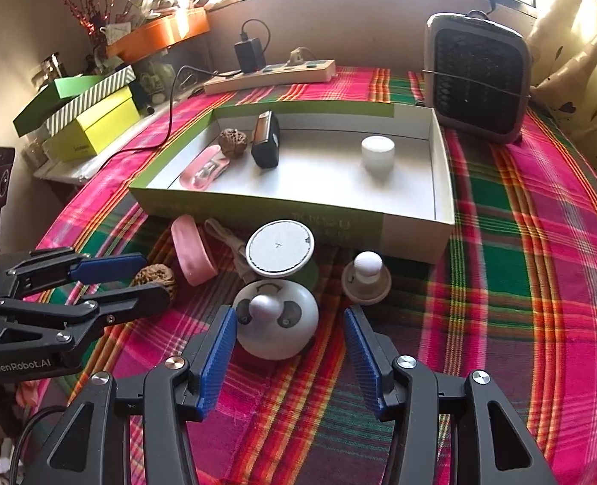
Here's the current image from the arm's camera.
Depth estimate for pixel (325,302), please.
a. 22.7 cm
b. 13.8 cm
b
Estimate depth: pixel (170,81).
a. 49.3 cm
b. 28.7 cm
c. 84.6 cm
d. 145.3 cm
a
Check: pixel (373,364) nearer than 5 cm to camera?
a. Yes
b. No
b
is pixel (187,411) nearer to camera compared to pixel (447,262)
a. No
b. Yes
b
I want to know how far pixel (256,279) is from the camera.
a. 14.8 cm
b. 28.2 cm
a
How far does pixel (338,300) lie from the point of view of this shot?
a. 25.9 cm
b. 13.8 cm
b
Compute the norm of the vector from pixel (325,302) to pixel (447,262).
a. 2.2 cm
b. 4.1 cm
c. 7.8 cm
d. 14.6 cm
c
